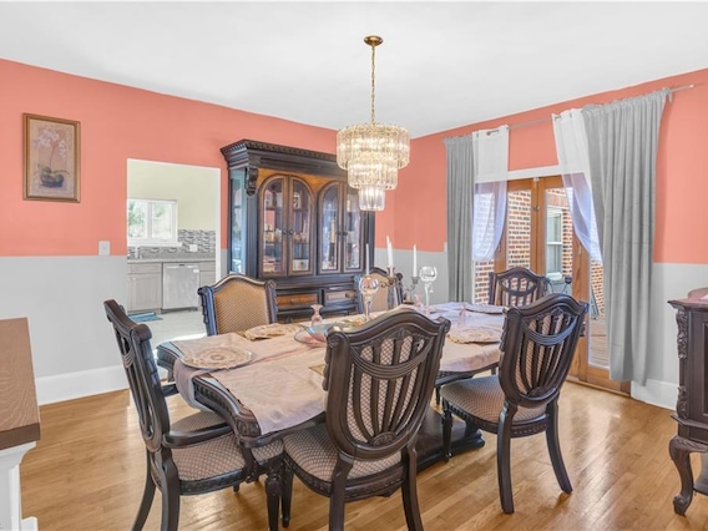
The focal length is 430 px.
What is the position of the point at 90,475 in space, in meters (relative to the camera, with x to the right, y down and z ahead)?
(-1.41, 1.13, 2.33)

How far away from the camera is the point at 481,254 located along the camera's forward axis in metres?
4.57

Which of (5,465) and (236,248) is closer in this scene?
(5,465)

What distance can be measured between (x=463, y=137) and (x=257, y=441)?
4.05 metres

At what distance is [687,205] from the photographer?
3.22 m

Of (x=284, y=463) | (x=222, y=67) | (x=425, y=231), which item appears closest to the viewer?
(x=284, y=463)

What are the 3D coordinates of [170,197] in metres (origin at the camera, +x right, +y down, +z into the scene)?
(-3.14, -1.16, 7.42)

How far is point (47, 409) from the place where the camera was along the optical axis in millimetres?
3225

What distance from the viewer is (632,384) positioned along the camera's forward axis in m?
3.52

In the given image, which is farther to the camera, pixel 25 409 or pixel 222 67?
pixel 222 67

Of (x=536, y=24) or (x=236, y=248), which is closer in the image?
(x=536, y=24)

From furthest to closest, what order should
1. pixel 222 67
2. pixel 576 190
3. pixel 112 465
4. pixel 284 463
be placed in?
1. pixel 576 190
2. pixel 222 67
3. pixel 112 465
4. pixel 284 463

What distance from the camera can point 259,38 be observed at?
8.88ft

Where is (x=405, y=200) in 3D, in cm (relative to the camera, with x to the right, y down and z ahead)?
(65, -82, 545)

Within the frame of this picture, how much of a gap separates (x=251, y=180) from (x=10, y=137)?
1738mm

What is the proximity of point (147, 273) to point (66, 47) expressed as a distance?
4.40m

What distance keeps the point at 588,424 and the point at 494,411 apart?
134 centimetres

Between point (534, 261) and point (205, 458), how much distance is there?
3.54 meters

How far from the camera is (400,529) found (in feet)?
6.30

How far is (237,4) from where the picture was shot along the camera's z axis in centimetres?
232

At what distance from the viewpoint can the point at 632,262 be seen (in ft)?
11.1

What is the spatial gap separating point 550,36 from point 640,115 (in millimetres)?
1237

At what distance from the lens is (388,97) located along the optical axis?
3.81m
